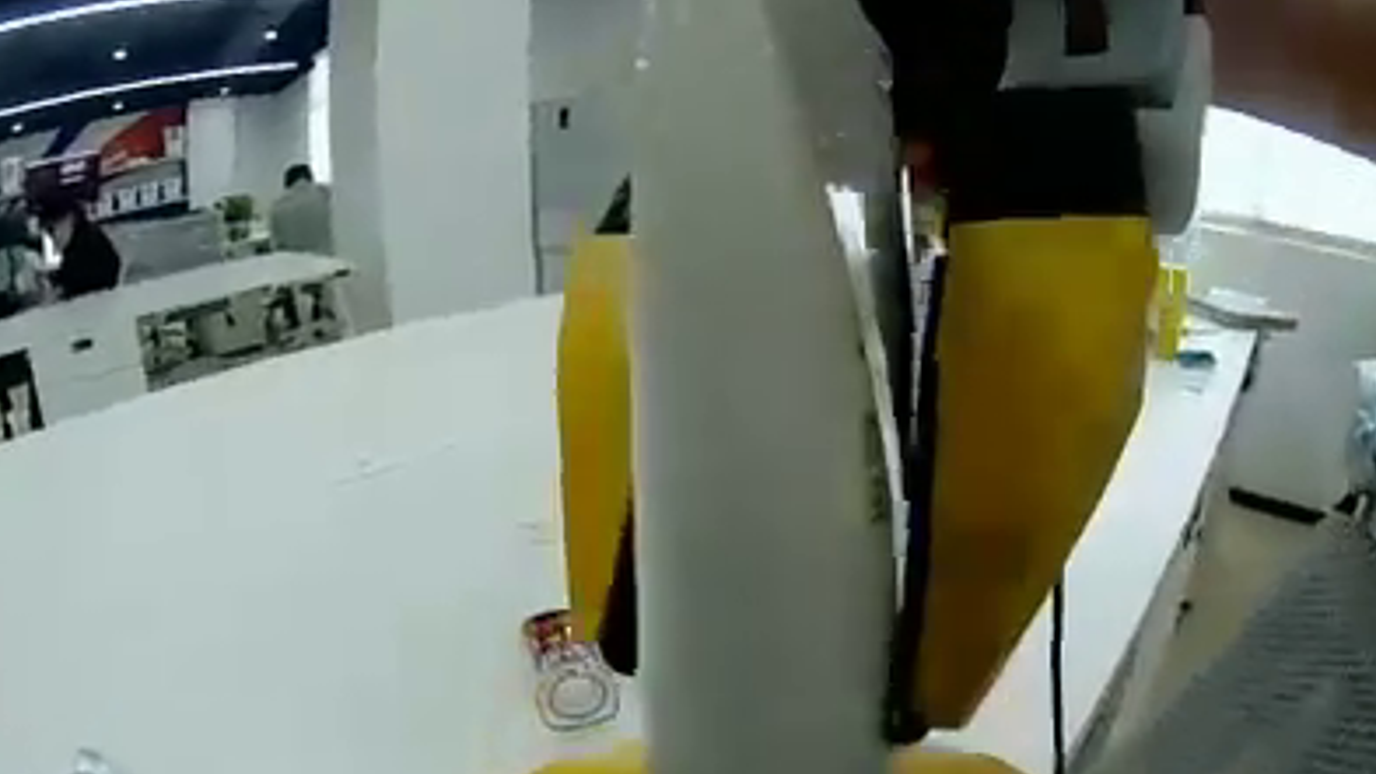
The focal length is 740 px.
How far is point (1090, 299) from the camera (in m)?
0.063
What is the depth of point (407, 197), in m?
2.535
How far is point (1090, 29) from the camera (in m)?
0.083
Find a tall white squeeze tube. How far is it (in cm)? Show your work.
Pixel: (761, 537)
Endpoints: (634, 524), (886, 516)
Size in the image = √((886 - 634)² + (524 - 516)²) = 252 px
Actual size ≈ 2.3 cm
Depth = focal length × actual size / size in the image = 740 × 2.3 / 252 = 6.8 cm
